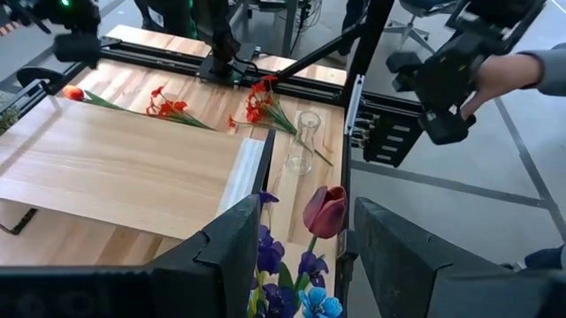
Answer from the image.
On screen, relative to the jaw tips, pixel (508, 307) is lower.
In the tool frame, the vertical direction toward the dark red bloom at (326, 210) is down.
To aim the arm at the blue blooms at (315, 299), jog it 1.3 cm to the right and 11.7 cm down.
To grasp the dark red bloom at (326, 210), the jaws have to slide right.
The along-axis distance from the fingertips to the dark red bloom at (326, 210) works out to 11.3 cm.
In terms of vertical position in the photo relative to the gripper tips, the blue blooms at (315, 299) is further down.
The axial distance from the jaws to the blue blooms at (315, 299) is 7.1 cm.
